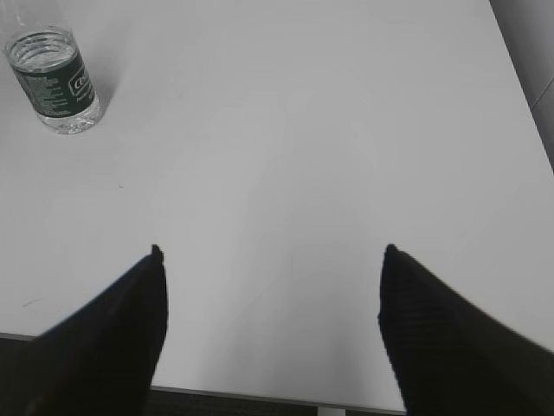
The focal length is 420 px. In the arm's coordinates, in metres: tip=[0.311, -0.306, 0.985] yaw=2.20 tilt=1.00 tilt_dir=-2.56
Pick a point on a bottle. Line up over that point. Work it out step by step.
Bottle: at (39, 45)
Spot straight below the gripper: (248, 393)
Error right in the image: about -0.179 m
Error up in the image: about 0.250 m
Image right, in the arm's axes = (cos(yaw), sin(yaw)) = (cos(2.20), sin(2.20)) = (-0.589, 0.808)
Image up, in the arm's axes = (-sin(yaw), cos(yaw)) = (-0.808, -0.589)
Move = error right * image right + error up * image up = -0.179 * (-0.589, 0.808) + 0.250 * (-0.808, -0.589) = (-0.097, -0.292) m
Goal = tip + move = (0.311, -0.306) + (-0.097, -0.292) = (0.214, -0.598) m
Length of the move = sqrt((-0.097)^2 + (-0.292)^2) = 0.308 m
Lined up before moving (within 0.02 m)? 0.308 >= 0.02, so no
